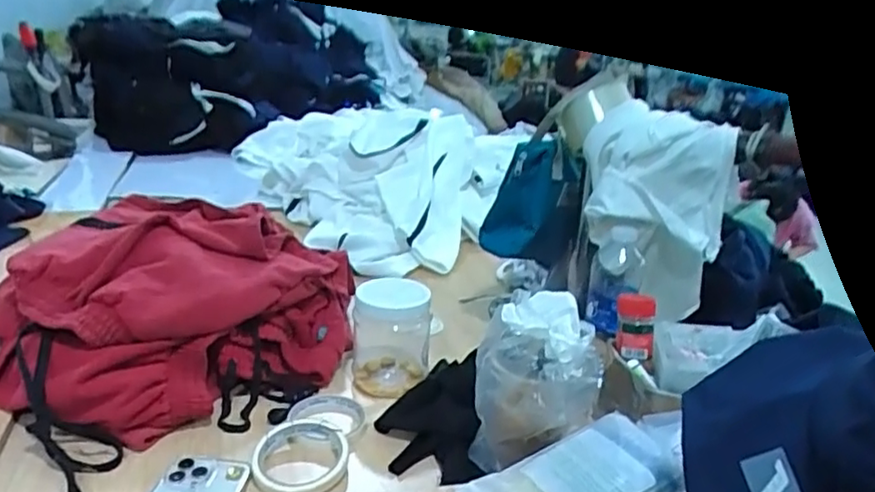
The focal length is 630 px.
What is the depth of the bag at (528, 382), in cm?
59.7
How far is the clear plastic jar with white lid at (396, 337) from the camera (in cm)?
79.8
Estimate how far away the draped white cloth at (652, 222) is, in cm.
81.3
